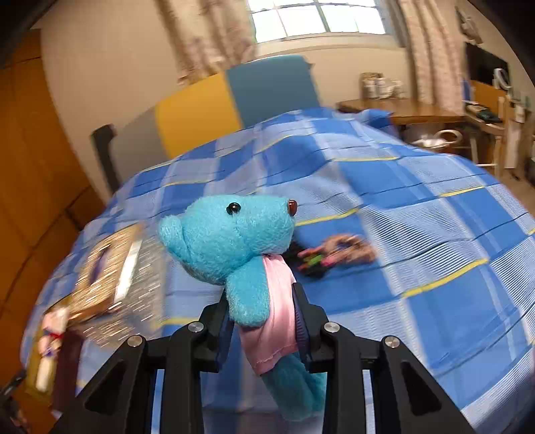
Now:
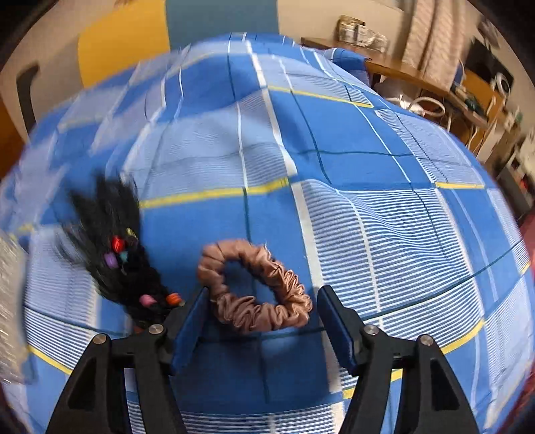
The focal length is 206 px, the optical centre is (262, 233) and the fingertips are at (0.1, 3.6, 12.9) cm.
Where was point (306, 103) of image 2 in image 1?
[356, 166]
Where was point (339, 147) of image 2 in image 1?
[379, 189]
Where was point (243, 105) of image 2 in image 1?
[321, 173]
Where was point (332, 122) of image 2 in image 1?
[373, 175]
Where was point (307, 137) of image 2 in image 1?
[361, 187]
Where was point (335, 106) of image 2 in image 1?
[372, 164]
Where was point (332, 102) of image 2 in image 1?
[370, 162]
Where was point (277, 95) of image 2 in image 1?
[339, 164]
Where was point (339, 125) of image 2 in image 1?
[377, 176]
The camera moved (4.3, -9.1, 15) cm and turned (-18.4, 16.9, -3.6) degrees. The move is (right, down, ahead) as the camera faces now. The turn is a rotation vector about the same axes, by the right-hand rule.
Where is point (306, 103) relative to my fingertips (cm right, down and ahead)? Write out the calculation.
Match in image 1: (356, 166)
Lens distortion: too large to triangulate
Estimated depth ≈ 21.4 cm
Right of the camera ≈ 5.4 cm
Down from the camera ≈ -16.1 cm
From the fingertips = (right, down, depth) - fingertips = (5.4, -16.1, 21.4) - (0.1, 3.6, 12.9) = (5.3, -19.7, 8.5) cm
Between the fingers? no
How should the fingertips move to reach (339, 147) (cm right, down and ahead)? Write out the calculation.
Match in image 1: (379, 189)
Lens distortion: too large to triangulate
Estimated depth ≈ 19.0 cm
Right of the camera ≈ 8.0 cm
Down from the camera ≈ -8.9 cm
From the fingertips = (right, down, depth) - fingertips = (8.0, -8.9, 19.0) - (0.1, 3.6, 12.9) = (7.9, -12.5, 6.1) cm
Between the fingers? no
